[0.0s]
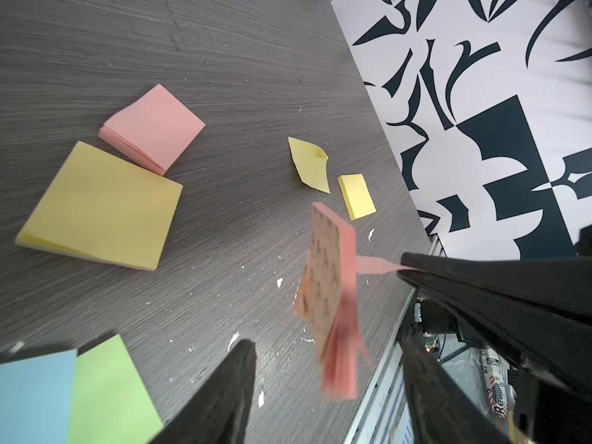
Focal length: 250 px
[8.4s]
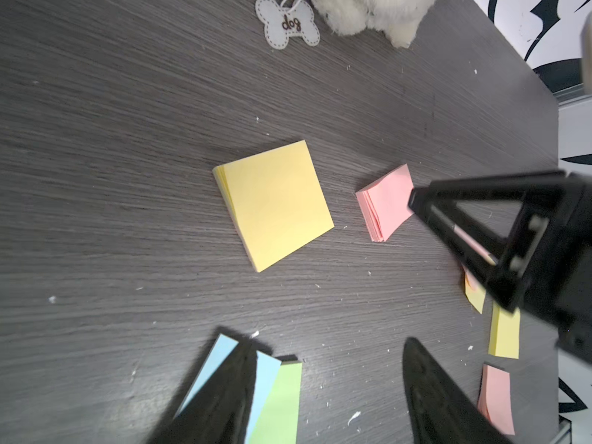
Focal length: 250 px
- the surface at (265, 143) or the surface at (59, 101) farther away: surface at (265, 143)
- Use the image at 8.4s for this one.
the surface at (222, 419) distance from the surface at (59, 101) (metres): 0.170
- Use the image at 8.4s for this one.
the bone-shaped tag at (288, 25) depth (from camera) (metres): 0.204
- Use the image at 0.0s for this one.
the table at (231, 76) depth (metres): 0.327
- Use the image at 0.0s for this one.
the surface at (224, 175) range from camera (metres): 0.283
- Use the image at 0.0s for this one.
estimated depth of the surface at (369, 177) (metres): 0.519
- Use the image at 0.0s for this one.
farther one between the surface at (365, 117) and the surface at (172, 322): surface at (365, 117)
